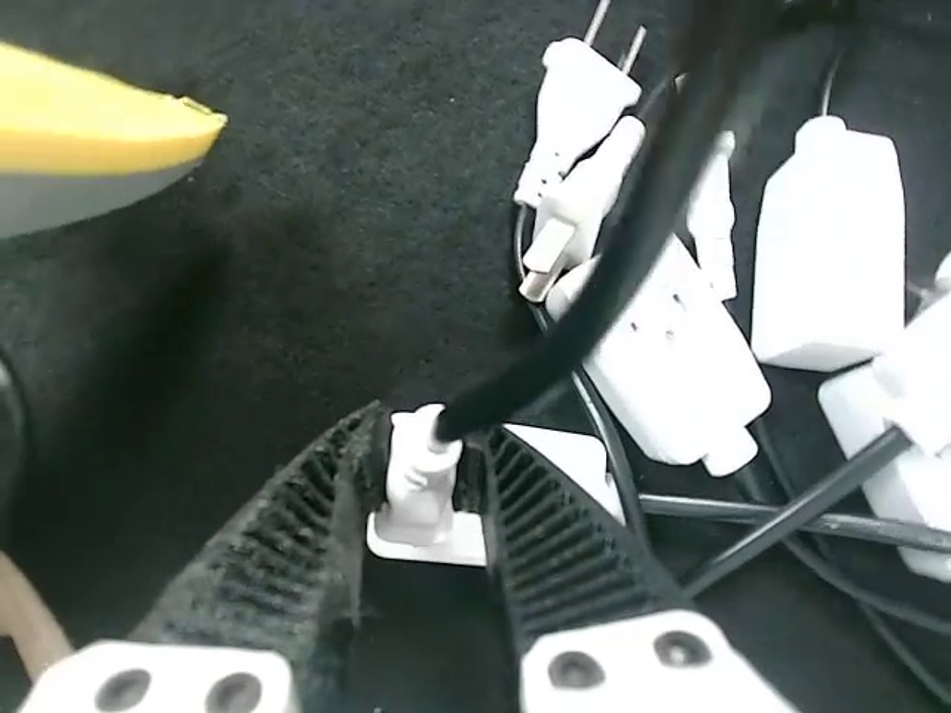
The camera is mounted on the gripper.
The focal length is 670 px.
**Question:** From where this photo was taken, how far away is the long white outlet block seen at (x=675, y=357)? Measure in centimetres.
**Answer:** about 14.1 centimetres

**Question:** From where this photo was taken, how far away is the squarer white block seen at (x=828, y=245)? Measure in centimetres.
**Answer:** about 13.9 centimetres

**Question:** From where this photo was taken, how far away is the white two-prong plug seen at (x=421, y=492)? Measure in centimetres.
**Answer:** about 12.2 centimetres

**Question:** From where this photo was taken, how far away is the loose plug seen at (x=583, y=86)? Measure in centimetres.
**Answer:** about 15.9 centimetres

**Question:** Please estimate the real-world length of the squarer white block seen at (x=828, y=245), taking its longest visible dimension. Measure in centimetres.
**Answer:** about 5.5 centimetres

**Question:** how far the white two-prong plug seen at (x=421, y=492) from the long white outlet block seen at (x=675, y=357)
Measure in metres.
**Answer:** about 0.060 metres

